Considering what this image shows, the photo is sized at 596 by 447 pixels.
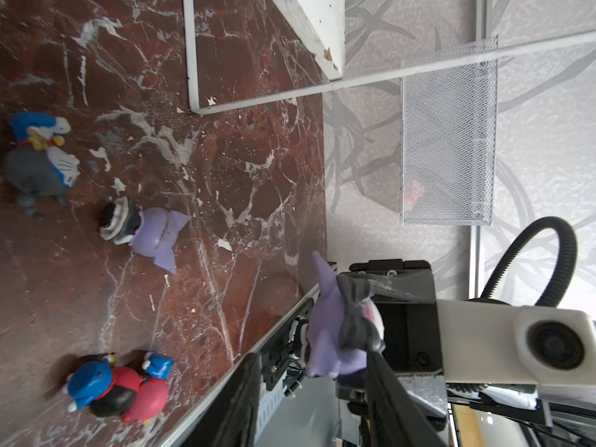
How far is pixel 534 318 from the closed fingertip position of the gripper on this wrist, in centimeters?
13.5

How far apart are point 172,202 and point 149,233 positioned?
0.058m

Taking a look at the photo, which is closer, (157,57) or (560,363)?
(560,363)

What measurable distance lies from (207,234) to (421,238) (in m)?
0.572

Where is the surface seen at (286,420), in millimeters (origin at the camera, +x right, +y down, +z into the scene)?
(-20, 341, 467)

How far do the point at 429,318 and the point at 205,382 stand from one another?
25.7 centimetres

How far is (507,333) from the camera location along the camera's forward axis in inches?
5.53

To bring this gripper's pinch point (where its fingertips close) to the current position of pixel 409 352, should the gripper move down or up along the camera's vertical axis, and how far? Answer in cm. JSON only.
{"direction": "down", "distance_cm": 2.8}

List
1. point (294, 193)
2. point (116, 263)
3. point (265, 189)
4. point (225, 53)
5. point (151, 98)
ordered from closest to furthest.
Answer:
1. point (116, 263)
2. point (151, 98)
3. point (225, 53)
4. point (265, 189)
5. point (294, 193)

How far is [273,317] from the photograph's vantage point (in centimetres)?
42.9

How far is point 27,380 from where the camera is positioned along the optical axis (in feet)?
0.534

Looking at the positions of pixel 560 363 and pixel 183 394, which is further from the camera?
pixel 183 394

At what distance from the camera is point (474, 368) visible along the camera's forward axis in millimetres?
145

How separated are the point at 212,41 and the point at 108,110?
15.7 cm

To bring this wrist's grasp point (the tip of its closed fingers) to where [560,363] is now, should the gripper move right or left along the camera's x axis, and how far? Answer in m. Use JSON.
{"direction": "right", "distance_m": 0.131}

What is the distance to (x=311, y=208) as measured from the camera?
0.585m

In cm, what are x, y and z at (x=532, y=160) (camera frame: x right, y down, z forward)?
(53.8, -13.5, 54.3)

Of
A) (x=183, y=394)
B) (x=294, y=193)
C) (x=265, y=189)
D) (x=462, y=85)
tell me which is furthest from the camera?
(x=462, y=85)

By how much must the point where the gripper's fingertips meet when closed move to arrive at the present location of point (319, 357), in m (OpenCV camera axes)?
(0.005, 0.005, 0.017)

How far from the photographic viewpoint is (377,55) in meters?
0.653

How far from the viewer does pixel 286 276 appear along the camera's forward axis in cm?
47.0

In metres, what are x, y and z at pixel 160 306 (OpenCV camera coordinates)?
(-0.127, 0.072, 0.241)

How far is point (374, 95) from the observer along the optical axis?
0.667m

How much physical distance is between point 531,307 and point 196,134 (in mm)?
312

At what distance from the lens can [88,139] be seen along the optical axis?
190 millimetres

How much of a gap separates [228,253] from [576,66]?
2.557ft

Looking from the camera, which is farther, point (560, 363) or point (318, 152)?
point (318, 152)
